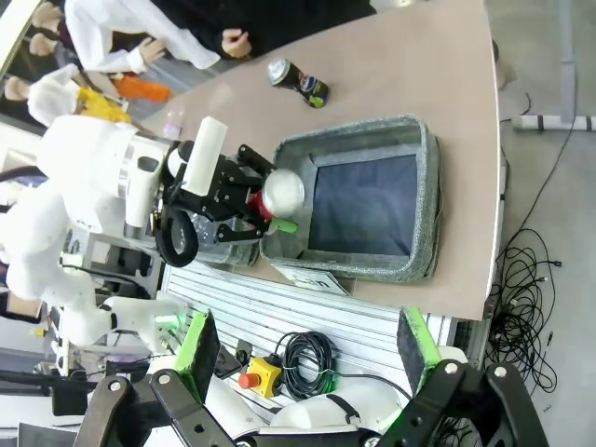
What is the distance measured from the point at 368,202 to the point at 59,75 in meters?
2.753

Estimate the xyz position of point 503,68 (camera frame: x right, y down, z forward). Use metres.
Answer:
(0.908, -0.720, 1.186)

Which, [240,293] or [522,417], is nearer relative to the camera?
[522,417]

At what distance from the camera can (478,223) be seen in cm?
43.1

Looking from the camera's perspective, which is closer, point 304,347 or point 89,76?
point 304,347

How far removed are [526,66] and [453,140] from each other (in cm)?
113.9

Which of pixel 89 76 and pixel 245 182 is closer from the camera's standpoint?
pixel 245 182

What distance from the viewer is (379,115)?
0.574 m

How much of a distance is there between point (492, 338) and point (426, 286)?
81.2cm

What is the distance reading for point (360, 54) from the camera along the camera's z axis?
0.628m

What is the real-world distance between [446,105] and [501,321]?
0.885 metres

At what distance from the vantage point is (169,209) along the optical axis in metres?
0.370

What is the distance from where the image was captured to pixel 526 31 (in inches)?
43.68

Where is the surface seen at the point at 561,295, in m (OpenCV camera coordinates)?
(0.925, 0.229, 0.923)

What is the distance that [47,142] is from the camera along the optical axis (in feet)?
1.100

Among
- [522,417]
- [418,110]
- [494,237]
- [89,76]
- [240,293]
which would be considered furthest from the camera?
[89,76]

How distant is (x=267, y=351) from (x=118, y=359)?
2090mm

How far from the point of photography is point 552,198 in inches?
39.43

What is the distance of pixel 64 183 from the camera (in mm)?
352

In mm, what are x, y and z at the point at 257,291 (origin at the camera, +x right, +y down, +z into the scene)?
(-109, 159, 881)

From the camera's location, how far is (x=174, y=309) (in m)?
1.101

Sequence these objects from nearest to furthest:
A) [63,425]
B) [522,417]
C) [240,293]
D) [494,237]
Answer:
[522,417] → [494,237] → [240,293] → [63,425]

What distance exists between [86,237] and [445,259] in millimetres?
2553
